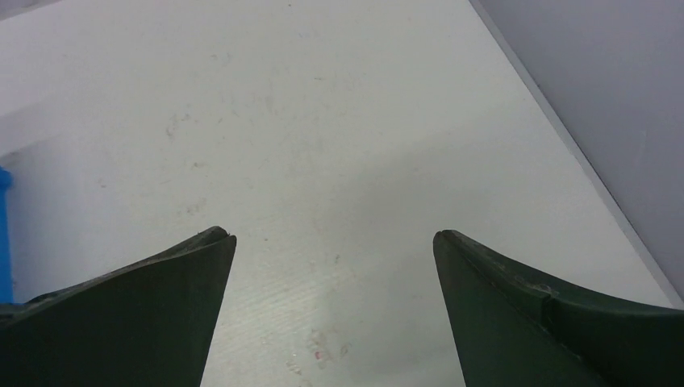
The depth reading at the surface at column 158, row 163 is 33.6 centimetres.
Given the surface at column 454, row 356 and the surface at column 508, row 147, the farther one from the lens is the surface at column 508, row 147.
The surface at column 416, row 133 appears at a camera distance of 31.9 centimetres.
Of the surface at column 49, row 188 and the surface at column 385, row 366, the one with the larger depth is the surface at column 49, row 188.
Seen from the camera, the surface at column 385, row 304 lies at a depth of 27.1 centimetres.
